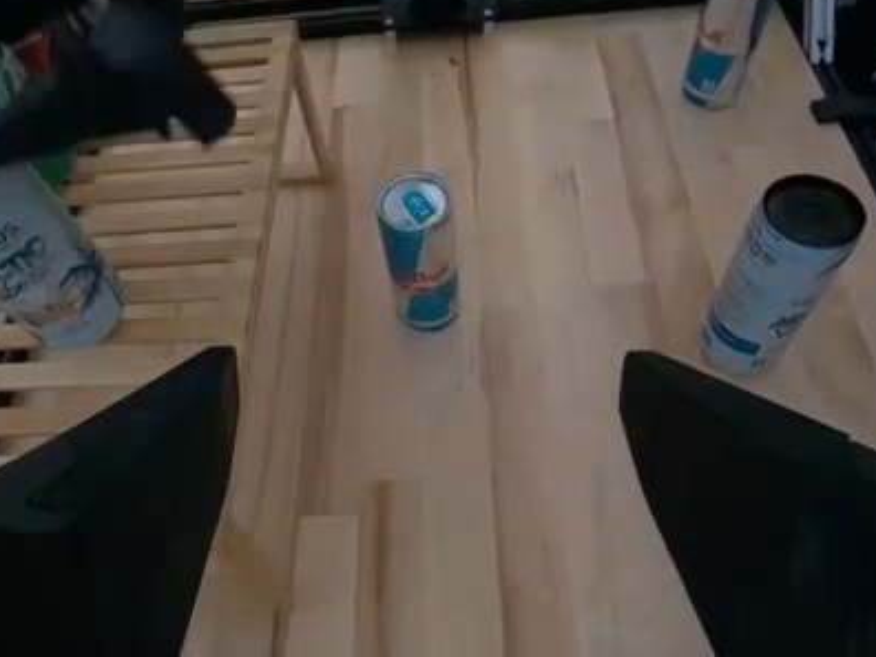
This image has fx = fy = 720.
### Is the blue-and-silver can at (x=414, y=200) down or up from the green can at (x=3, y=71), going by the image?
Down.

### To get to the blue-and-silver can at (x=414, y=200), must the green can at (x=3, y=71) move right or left in the picture?
Right.

